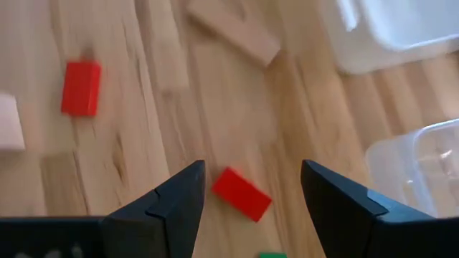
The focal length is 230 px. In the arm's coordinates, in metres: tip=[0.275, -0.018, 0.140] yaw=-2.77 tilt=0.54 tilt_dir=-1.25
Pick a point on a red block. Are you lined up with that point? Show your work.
Red block: pixel (233, 188)
Spot straight below the gripper: (239, 171)
Error right in the picture ~ -0.007 m
Error up in the picture ~ -0.018 m
Picture right, in the arm's axes = (cos(yaw), sin(yaw)) = (cos(-2.77), sin(-2.77)) = (-0.932, -0.363)
Picture up, in the arm's axes = (-sin(yaw), cos(yaw)) = (0.363, -0.932)
Move = error right * picture right + error up * picture up = -0.007 * (-0.932, -0.363) + (-0.018) * (0.363, -0.932) = (0.000, 0.019) m
Target = tip + move = (0.275, -0.018) + (0.000, 0.019) = (0.275, 0.001) m
Distance to move = sqrt(0.000**2 + 0.019**2) = 0.019 m
Lined up (within 0.02 m)? 0.019 < 0.02, so yes
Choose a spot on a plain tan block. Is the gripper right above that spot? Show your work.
Plain tan block: pixel (11, 139)
Spot straight below the gripper: (239, 171)
Error right in the picture ~ -0.235 m
Error up in the picture ~ 0.031 m
Picture right, in the arm's axes = (cos(yaw), sin(yaw)) = (cos(-2.77), sin(-2.77)) = (-0.932, -0.363)
Picture up, in the arm's axes = (-sin(yaw), cos(yaw)) = (0.363, -0.932)
Move = error right * picture right + error up * picture up = -0.235 * (-0.932, -0.363) + 0.031 * (0.363, -0.932) = (0.230, 0.056) m
Target = tip + move = (0.275, -0.018) + (0.230, 0.056) = (0.505, 0.038) m
Distance to move = sqrt(0.230**2 + 0.056**2) = 0.237 m
Lined up (within 0.02 m)? 0.237 >= 0.02, so no
